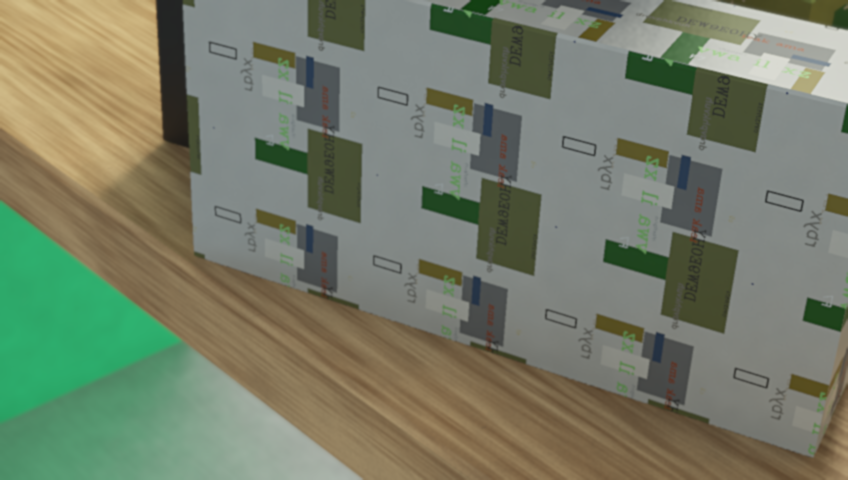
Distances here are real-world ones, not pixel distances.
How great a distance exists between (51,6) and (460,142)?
0.861 feet

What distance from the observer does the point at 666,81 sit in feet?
1.18

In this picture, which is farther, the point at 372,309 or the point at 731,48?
the point at 372,309

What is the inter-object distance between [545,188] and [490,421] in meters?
0.06

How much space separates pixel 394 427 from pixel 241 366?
0.218ft

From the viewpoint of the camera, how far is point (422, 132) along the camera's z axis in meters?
0.40

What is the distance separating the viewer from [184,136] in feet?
1.66

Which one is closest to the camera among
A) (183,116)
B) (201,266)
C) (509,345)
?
(509,345)

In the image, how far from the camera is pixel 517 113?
382 millimetres

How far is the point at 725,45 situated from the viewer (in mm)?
365

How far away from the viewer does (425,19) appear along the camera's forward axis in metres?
0.38

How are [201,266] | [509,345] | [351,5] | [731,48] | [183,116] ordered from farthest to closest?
[183,116]
[201,266]
[509,345]
[351,5]
[731,48]

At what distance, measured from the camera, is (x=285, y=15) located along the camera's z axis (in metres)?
0.40

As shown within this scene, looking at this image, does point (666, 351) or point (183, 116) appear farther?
point (183, 116)

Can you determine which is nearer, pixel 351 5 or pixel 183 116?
pixel 351 5

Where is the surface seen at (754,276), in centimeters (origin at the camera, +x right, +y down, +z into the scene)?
(7.8, 0.9, 37.3)

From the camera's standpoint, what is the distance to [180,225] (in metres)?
0.47

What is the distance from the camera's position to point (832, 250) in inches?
14.17

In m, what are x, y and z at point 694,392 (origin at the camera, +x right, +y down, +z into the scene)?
(0.068, 0.038, 0.396)

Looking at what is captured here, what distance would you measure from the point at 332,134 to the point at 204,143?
0.139ft

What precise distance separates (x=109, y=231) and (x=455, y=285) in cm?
12.3

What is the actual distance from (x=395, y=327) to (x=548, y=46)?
99 mm

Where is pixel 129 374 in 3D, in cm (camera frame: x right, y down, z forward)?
(-31.7, 14.5, 170.2)
